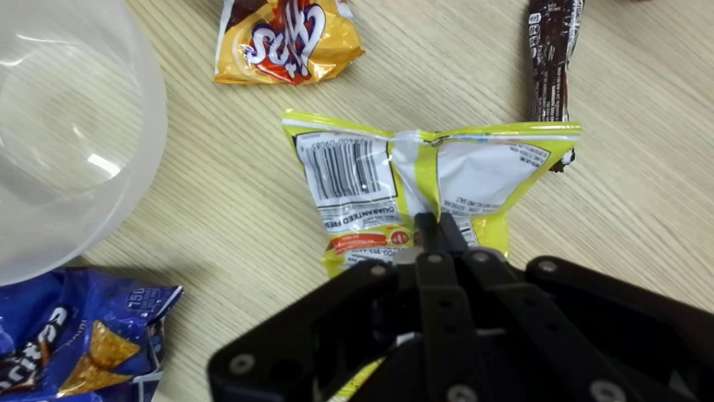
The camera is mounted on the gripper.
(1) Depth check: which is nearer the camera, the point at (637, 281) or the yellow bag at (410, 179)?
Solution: the yellow bag at (410, 179)
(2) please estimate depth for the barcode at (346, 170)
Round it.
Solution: 0.17m
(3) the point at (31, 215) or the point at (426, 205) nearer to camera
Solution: the point at (426, 205)
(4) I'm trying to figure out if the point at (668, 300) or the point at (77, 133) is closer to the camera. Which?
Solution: the point at (668, 300)
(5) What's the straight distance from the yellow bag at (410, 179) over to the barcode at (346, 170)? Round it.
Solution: 0.03m
